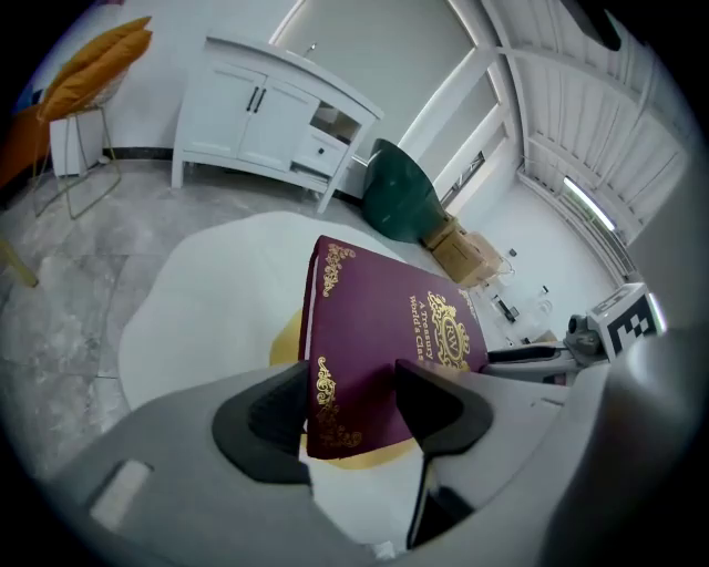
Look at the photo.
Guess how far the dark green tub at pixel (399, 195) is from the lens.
117.1 cm.
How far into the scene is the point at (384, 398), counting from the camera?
10.2 cm.
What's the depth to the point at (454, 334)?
14.8 cm.
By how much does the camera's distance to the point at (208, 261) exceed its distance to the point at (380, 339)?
13.4 cm.
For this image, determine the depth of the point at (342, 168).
92.4 cm.
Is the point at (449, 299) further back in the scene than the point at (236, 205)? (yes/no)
No.
